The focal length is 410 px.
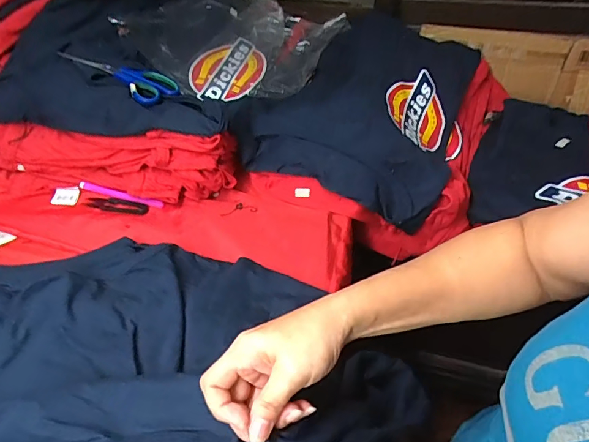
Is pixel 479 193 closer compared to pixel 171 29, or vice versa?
pixel 479 193

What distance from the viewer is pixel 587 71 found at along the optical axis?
91.1 cm

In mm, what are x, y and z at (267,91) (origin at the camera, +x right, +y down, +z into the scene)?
(-45, -218, 696)

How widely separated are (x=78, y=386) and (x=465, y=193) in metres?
0.587

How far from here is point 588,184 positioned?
70.8 centimetres

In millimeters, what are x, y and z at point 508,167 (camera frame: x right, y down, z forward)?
(391, -98, 754)

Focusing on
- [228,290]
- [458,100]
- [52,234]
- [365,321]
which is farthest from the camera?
[458,100]

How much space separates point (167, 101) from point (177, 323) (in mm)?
347

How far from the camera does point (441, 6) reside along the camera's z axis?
93.7cm

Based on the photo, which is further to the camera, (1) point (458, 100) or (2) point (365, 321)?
(1) point (458, 100)

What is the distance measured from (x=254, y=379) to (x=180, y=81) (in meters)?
0.543

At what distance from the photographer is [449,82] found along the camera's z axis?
2.942 feet

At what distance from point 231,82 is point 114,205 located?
30.1cm

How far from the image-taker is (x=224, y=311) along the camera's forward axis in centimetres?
45.2

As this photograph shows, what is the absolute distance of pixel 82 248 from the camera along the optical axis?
544mm

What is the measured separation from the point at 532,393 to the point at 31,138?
2.278ft

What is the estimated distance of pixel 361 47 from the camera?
830 mm

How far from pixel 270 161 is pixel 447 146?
0.358m

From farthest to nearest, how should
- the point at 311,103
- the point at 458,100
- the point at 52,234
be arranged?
the point at 458,100
the point at 311,103
the point at 52,234

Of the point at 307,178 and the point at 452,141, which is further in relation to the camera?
the point at 452,141

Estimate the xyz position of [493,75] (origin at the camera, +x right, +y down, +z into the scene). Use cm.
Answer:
(46.3, -33.8, 95.9)

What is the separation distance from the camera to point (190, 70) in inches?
29.12

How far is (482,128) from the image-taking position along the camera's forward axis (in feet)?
2.883
